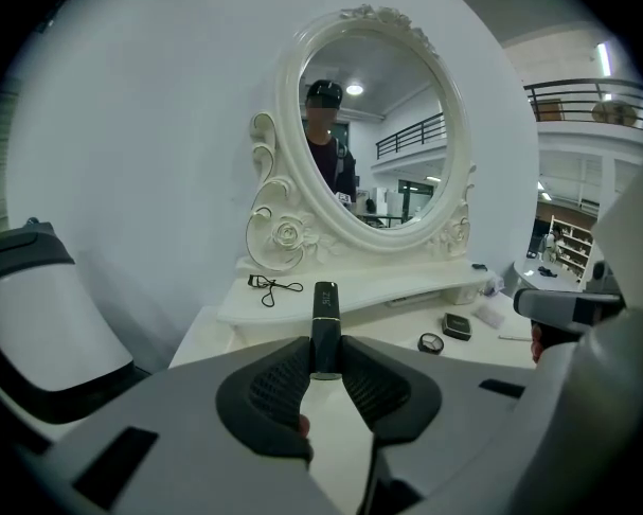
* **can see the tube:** Yes
